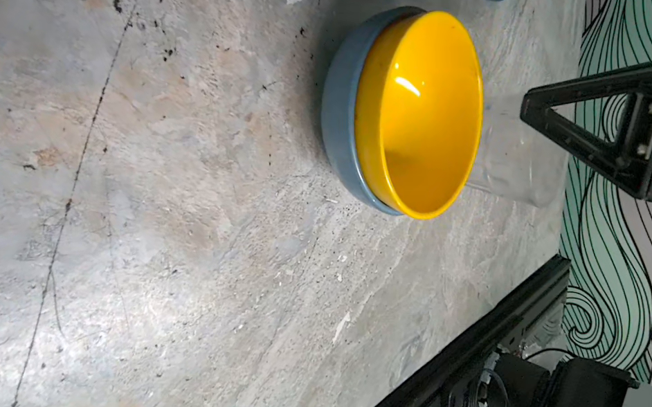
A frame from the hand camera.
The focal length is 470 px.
From where this photo was taken, how far away is pixel column 249, row 302?
(A) 271 millimetres
(B) 185 millimetres
Answer: A
So is pixel column 647, row 69 further from the camera than 500 millimetres, would you say?
(A) No
(B) Yes
Answer: A
Is it more than 200 millimetres from the camera to pixel column 227, row 299?
(A) Yes
(B) No
Answer: A
Depth estimate for pixel column 239, row 123, please.
(A) 246 millimetres
(B) 96 millimetres
(C) 154 millimetres
Answer: A
How much more distant from the viewpoint is pixel column 430, row 157 than pixel column 124, row 233?
(A) 11 millimetres
(B) 96 millimetres
(C) 47 millimetres
(D) 23 millimetres
Answer: B
How far back from the lens is pixel column 414, row 368?
(A) 785 millimetres
(B) 418 millimetres
Answer: B
Measure the straight-line distance from pixel column 249, row 302 to pixel column 414, row 368.
(A) 114 millimetres
(B) 210 millimetres
Answer: B
